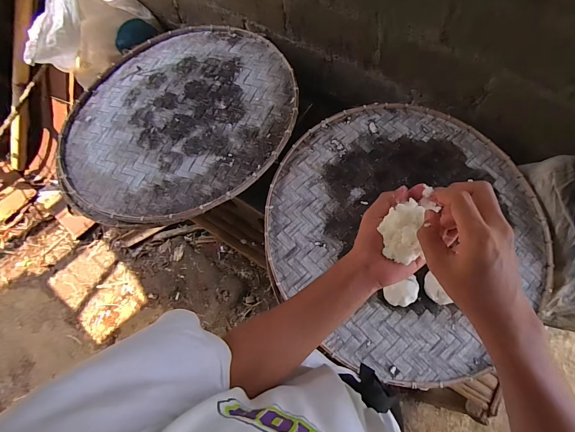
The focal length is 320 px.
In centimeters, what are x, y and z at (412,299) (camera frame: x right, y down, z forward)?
(28.3, 18.7, 70.9)

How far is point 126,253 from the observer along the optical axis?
1432mm

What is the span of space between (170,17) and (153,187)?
0.802 m

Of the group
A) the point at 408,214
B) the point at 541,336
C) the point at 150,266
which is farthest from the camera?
the point at 150,266

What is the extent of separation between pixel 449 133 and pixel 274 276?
63.3 centimetres

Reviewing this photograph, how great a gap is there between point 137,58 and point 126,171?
1.507ft

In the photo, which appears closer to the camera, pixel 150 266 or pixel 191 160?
pixel 191 160

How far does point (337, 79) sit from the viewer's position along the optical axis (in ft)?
3.525

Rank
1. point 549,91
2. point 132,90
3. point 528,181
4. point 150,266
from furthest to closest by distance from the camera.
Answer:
point 150,266, point 132,90, point 528,181, point 549,91

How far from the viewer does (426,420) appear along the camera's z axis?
3.977 ft

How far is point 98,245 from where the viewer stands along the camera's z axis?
1.434 meters

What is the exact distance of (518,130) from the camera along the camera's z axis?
0.868m

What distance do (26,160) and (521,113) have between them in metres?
1.938

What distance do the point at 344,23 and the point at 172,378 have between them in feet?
3.053

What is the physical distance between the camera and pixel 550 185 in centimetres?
80.3

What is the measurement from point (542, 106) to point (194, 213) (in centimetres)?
92.1

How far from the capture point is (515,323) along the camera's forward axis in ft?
0.937

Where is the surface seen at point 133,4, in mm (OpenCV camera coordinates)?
(-587, -813, 1217)

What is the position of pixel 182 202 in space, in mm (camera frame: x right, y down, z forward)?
(-261, -36, 815)

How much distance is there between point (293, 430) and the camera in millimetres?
229

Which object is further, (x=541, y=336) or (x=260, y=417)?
(x=541, y=336)

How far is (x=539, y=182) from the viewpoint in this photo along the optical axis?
2.701 feet
